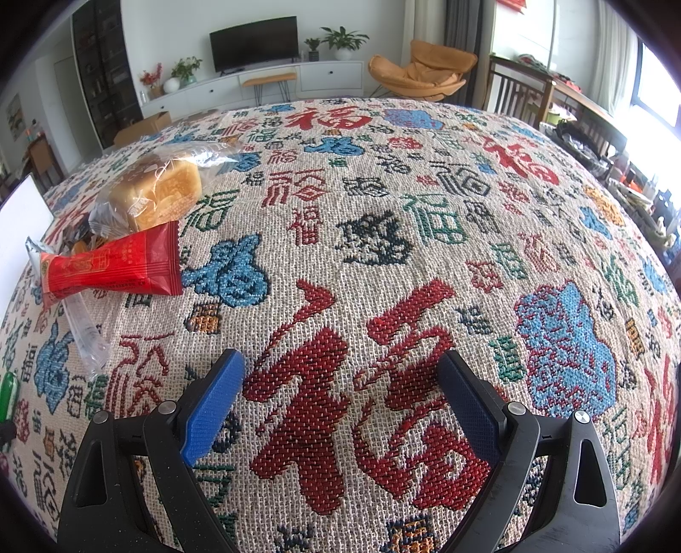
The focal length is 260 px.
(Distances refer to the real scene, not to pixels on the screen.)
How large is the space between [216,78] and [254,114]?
2423 mm

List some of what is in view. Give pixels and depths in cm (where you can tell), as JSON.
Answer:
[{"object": "red packet", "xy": [111, 264], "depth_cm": 10.9}, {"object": "sausage", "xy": [9, 394]}]

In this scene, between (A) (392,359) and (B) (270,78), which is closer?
(A) (392,359)

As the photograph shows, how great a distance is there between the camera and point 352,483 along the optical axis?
81 millimetres

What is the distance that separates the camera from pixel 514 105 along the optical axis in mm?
1240

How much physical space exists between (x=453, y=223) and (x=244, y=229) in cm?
14.3

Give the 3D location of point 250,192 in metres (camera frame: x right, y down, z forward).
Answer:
(-0.070, -0.072, 0.197)

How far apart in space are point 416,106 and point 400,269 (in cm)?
38.0

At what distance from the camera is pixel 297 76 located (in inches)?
69.46

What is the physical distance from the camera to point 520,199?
0.195 metres

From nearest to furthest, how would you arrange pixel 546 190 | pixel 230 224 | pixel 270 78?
pixel 230 224
pixel 546 190
pixel 270 78

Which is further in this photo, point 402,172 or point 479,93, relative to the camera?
point 479,93

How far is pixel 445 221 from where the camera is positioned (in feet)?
0.551

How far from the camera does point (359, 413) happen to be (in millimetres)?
99

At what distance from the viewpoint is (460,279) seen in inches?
5.50

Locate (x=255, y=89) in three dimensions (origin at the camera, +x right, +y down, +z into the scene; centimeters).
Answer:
(-75.8, -179.1, 188.6)

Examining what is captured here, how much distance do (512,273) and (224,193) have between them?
0.224 m

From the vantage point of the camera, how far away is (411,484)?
0.258 feet
